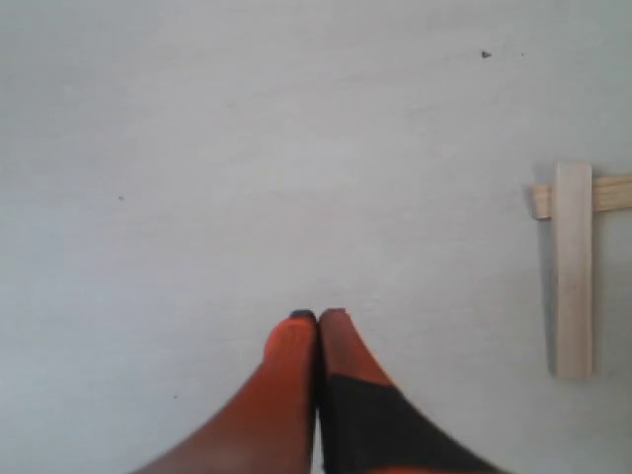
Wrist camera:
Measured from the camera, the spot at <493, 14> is 28.1 cm away.
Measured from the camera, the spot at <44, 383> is 24.9 cm away.
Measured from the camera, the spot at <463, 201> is 26.2 cm away.
